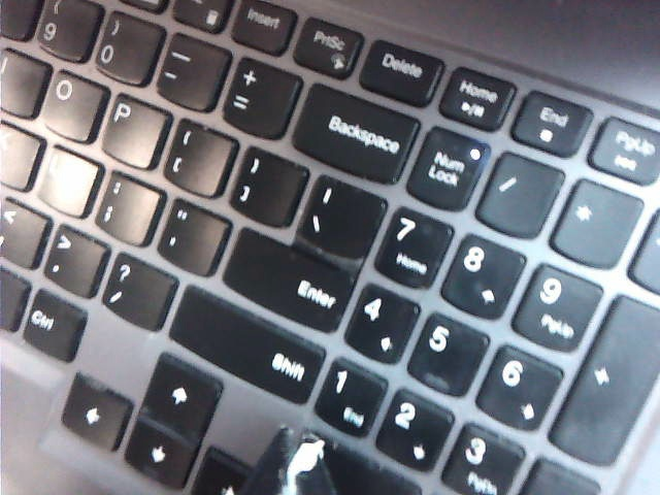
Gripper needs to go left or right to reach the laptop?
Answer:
right
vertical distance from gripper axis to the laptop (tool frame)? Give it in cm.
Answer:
3.1 cm up
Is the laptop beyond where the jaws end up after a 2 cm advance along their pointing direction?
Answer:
yes
